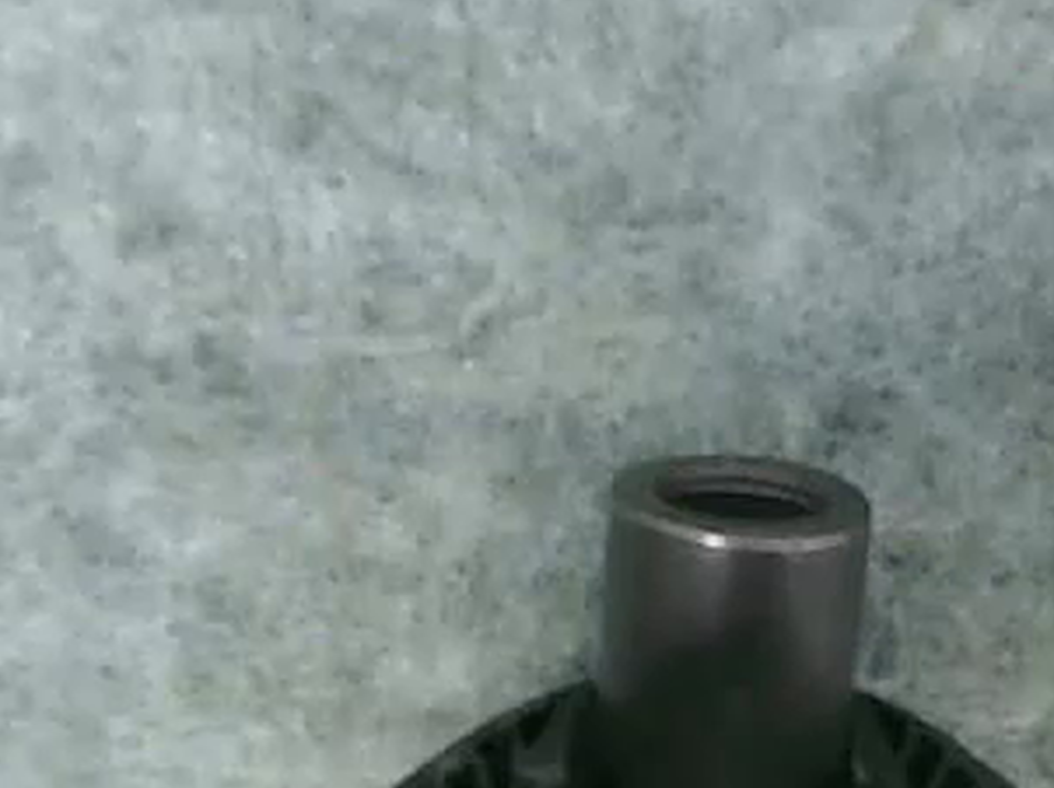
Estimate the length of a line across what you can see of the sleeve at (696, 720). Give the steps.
Physical size: about 1.9 cm
Edges: (593, 712), (848, 732)
Size in pixels = sqrt((848 - 593)^2 + (732 - 712)^2) = 256 px
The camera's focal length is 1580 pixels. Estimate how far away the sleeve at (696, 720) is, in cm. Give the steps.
Depth = focal length * physical size / size in pixels = 1580 * 1.9 / 256 = 11.7 cm
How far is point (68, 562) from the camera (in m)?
0.13
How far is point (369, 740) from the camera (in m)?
0.13
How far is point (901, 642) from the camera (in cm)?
13.7
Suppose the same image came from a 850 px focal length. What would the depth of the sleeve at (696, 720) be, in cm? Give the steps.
Depth = focal length * physical size / size in pixels = 850 * 1.9 / 256 = 6.3 cm
